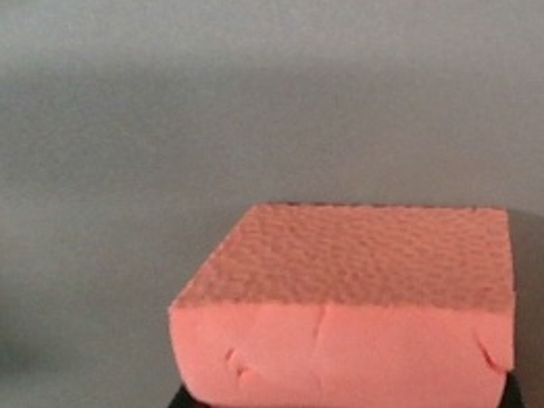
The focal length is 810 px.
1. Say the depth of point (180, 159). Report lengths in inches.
7.8
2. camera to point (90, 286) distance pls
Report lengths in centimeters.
21.8
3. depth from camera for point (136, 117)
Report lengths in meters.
0.199
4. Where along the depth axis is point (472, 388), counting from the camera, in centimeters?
13.1
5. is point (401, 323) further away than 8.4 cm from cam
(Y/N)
Y
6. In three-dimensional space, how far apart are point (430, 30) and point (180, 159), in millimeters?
68
